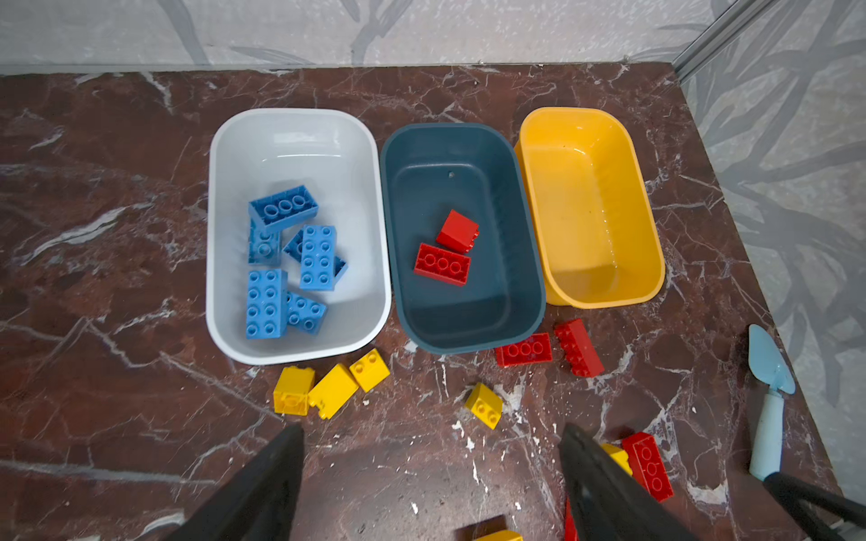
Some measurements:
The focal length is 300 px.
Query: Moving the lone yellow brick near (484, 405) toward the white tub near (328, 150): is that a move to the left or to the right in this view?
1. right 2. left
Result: 2.
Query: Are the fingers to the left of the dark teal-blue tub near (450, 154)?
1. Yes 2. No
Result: 1.
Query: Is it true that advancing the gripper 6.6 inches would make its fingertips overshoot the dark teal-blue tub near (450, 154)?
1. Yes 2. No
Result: 2.
